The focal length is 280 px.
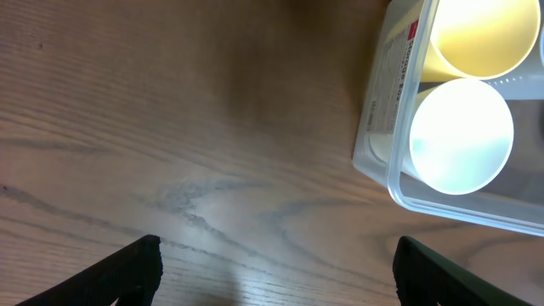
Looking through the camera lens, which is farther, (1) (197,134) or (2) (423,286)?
(1) (197,134)

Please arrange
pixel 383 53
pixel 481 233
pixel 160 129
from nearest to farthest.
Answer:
pixel 383 53 → pixel 160 129 → pixel 481 233

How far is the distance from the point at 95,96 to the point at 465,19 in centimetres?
30.7

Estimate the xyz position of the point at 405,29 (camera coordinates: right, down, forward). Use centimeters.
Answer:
(8.7, -8.4, 18.3)

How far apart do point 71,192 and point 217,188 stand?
0.422 feet

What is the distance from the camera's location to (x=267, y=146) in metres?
0.260

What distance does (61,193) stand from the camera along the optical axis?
24.4 cm

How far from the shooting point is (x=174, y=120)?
24.8 cm

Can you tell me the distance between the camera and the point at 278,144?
0.261 m

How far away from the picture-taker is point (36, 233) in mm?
246

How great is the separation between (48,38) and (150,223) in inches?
7.05

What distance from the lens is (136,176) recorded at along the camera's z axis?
250 millimetres

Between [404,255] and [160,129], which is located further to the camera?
[160,129]

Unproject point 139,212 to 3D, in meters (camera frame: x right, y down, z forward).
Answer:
(-0.124, 0.052, 0.254)

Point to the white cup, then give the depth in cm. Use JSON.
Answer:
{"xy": [461, 137], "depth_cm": 19.2}

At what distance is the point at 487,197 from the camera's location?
0.291 meters

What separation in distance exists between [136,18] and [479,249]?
41.1cm

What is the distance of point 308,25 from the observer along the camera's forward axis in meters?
0.252
